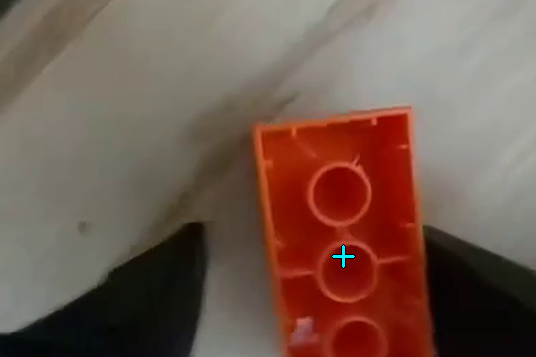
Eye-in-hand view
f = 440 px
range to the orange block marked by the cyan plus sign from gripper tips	0.030 m
